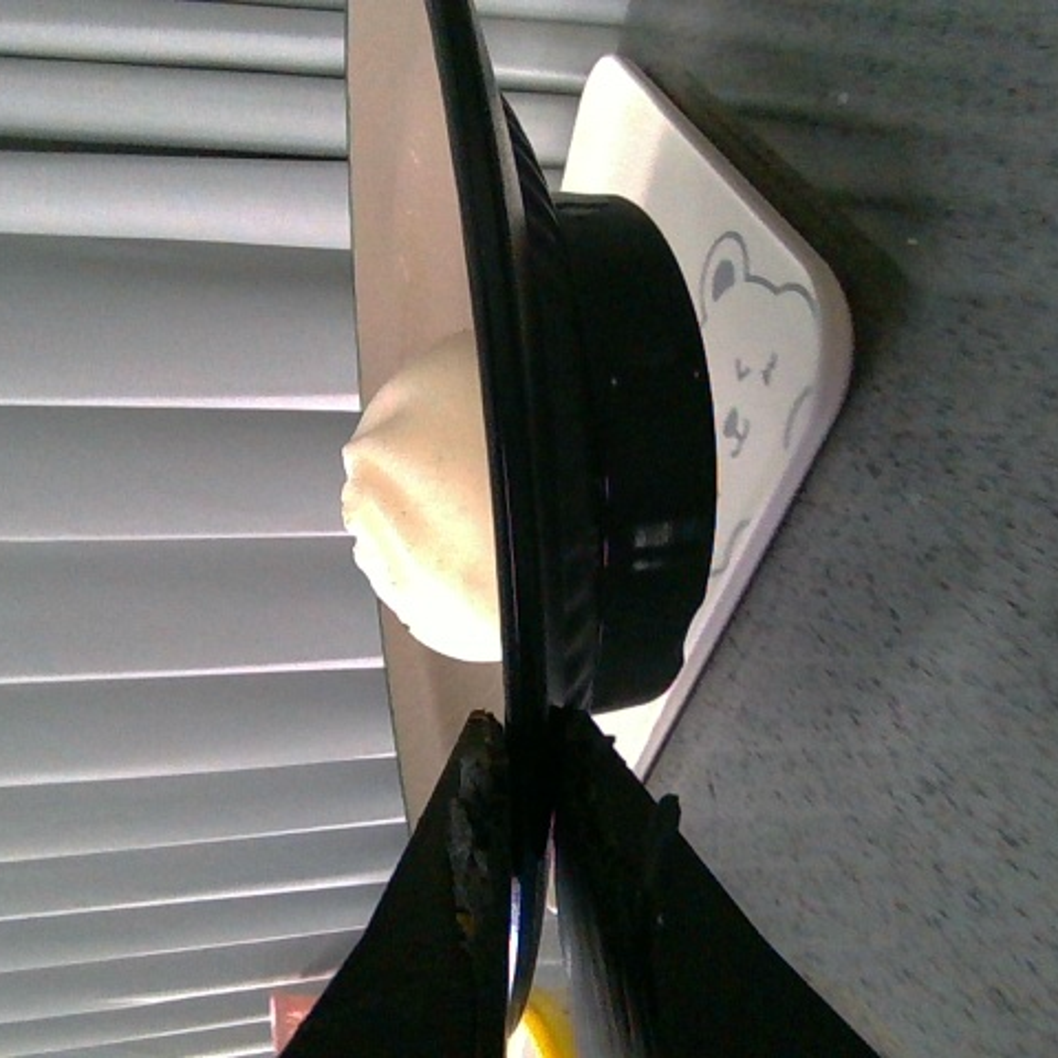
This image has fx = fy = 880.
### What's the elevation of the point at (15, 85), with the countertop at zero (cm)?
27.9

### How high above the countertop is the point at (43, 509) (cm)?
31.3

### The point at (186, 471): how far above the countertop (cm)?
22.3

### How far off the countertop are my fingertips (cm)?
12.9

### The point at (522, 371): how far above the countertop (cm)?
13.1

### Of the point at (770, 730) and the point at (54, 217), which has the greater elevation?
point at (54, 217)

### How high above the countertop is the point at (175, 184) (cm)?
21.1

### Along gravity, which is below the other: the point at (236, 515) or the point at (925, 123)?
point at (925, 123)

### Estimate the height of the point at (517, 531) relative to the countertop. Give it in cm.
13.1

